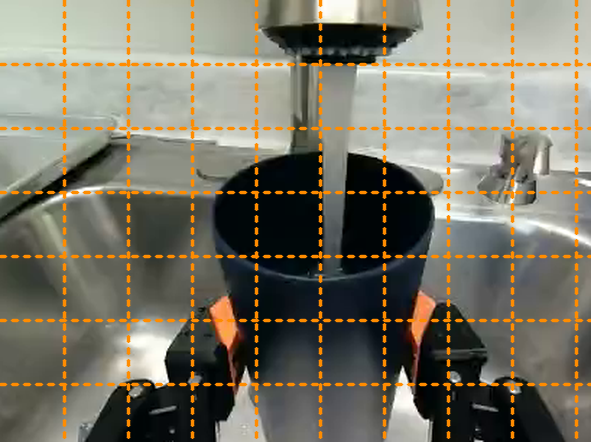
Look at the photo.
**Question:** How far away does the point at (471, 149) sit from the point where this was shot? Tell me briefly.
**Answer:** Around 39.2 centimetres.

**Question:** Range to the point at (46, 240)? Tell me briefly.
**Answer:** About 35.4 centimetres.

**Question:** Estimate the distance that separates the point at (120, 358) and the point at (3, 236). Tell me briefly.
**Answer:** It's about 18.6 centimetres.

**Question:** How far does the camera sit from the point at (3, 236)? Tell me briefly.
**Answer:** Estimated at 31.8 centimetres.

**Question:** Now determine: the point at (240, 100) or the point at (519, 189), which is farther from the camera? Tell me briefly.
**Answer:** the point at (240, 100)

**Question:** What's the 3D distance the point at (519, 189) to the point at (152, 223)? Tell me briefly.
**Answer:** I'd say 37.3 centimetres.

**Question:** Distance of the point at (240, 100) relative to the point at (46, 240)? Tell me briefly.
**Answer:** Approximately 25.1 centimetres.

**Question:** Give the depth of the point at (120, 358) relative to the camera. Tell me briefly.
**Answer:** Estimated at 41.8 centimetres.

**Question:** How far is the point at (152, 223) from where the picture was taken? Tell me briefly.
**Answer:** Depth: 38.4 centimetres.

